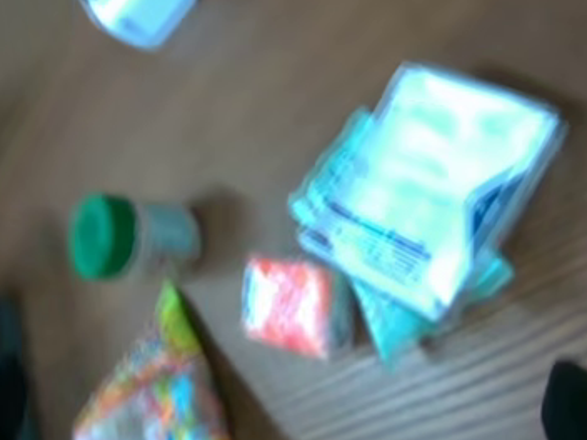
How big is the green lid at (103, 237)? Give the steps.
Physical span ≈ 5.9 cm
Edges: (103, 195), (103, 277)
Span in pixels = 277 - 195 = 82 px
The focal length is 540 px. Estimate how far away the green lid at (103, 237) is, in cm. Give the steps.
Depth = focal length * physical span / span in pixels = 540 * 5.9 / 82 = 38.9 cm
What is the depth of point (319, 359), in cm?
33.7
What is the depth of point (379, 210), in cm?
25.7
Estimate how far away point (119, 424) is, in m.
0.38
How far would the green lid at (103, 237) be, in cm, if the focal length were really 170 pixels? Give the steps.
Depth = focal length * physical span / span in pixels = 170 * 5.9 / 82 = 12.2 cm
